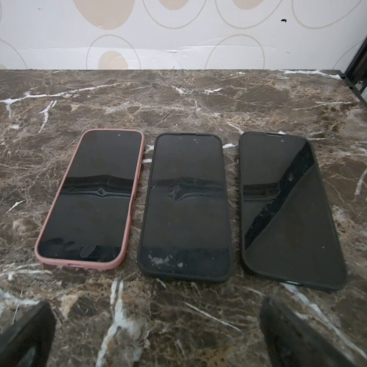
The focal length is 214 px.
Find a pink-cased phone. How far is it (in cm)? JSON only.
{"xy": [92, 197], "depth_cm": 19.7}
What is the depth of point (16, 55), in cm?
40.2
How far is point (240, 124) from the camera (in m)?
0.267
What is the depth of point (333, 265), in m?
0.159
